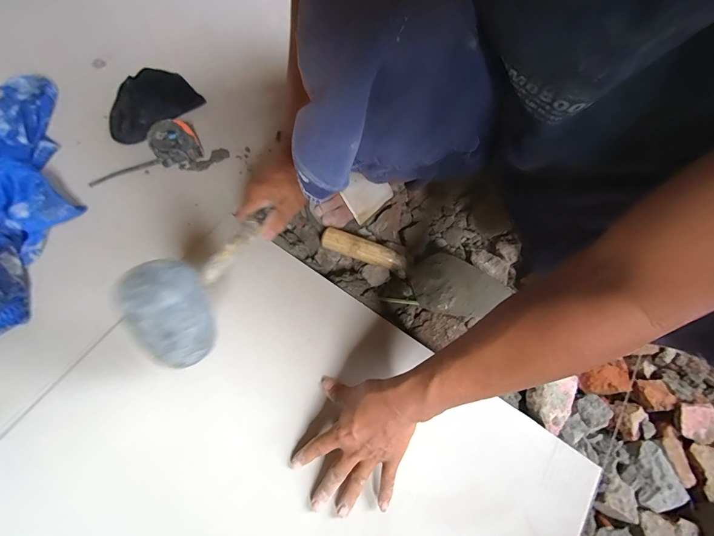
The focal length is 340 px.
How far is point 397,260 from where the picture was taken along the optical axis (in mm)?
503

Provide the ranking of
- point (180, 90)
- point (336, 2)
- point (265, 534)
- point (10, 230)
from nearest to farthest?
1. point (336, 2)
2. point (265, 534)
3. point (10, 230)
4. point (180, 90)

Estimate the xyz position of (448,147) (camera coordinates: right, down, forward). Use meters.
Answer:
(0.081, -0.107, 0.301)

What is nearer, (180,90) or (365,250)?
(365,250)

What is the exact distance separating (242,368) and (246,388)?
0.025 m

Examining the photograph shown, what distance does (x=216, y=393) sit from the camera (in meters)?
0.421

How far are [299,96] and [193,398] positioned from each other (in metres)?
0.395

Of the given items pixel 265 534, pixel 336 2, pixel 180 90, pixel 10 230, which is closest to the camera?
pixel 336 2

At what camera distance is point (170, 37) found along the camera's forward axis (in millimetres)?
840

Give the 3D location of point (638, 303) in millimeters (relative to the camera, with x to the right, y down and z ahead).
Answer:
(177, 22, 213)

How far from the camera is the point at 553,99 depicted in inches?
8.49

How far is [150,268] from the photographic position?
25.3 centimetres

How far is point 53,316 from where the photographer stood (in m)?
0.441

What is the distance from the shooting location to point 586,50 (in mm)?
177

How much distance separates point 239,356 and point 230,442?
0.328ft

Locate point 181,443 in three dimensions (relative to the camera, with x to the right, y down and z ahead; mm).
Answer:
(-214, 214, 414)

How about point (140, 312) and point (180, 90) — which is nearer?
point (140, 312)

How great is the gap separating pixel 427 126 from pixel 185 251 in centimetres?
38.3

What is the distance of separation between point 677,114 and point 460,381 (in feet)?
0.758

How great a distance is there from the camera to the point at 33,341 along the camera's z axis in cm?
42.4

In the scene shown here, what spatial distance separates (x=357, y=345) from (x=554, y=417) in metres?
0.288

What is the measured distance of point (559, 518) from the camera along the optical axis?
388 millimetres

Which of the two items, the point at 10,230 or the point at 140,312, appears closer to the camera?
the point at 140,312
